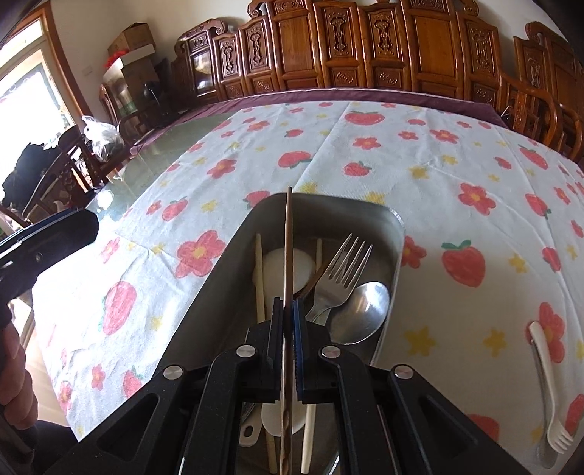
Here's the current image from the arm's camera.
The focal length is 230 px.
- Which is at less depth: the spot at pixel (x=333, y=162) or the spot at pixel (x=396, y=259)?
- the spot at pixel (x=396, y=259)
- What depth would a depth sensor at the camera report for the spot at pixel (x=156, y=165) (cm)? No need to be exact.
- about 51 cm
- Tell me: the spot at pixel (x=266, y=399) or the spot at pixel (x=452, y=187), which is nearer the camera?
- the spot at pixel (x=266, y=399)
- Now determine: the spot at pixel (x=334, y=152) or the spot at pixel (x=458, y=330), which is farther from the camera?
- the spot at pixel (x=334, y=152)
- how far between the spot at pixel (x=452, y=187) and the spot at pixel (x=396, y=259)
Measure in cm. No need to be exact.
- about 16 cm
